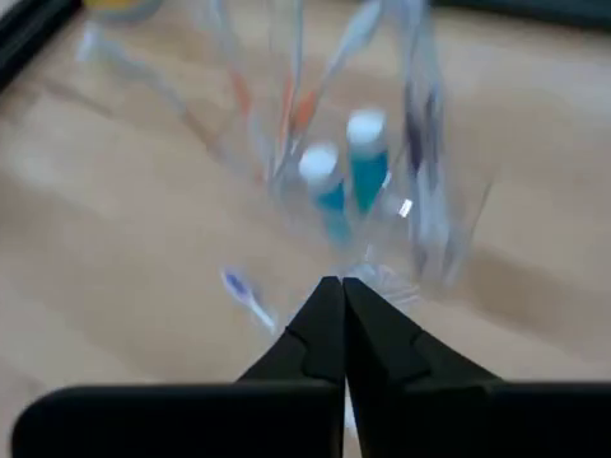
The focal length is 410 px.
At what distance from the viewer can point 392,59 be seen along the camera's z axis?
40.4cm

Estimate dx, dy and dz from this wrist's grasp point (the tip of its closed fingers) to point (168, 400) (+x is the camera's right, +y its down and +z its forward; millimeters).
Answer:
(-22, -4, -76)

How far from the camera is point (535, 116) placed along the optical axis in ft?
1.147

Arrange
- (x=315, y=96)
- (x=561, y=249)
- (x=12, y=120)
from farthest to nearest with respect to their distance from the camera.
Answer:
1. (x=12, y=120)
2. (x=315, y=96)
3. (x=561, y=249)

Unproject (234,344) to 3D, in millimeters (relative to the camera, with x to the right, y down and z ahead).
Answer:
(-52, 85, 307)

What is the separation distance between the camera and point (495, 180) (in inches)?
12.99

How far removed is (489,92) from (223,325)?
305mm

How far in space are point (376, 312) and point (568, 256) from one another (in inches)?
10.78

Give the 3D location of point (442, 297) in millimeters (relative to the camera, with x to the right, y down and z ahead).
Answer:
(99, 49, 297)

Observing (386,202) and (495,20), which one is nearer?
(386,202)

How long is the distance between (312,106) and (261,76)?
70 millimetres

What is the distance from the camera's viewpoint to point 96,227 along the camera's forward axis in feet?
1.229

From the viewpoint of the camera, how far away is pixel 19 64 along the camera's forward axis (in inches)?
19.31

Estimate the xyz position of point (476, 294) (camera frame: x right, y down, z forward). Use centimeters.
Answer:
(12.2, 4.7, 29.4)

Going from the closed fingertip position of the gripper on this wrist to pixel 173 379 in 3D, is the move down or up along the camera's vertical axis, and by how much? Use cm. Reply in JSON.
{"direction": "down", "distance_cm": 9.3}

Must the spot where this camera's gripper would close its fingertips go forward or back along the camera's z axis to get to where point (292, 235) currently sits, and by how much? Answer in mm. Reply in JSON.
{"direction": "forward", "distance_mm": 229}

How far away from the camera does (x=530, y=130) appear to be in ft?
1.129

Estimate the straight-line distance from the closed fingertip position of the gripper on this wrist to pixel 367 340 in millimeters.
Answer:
34

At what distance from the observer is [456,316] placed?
0.289 meters

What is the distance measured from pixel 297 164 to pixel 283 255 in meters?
0.087

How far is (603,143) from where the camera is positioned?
0.328 meters

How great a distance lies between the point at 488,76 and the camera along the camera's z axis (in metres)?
0.376

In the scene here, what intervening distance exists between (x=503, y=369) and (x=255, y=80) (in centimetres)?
34.1

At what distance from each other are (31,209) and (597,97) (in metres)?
0.525

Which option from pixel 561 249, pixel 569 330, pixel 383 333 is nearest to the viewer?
pixel 383 333

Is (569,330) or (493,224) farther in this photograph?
(493,224)

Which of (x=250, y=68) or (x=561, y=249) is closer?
(x=561, y=249)
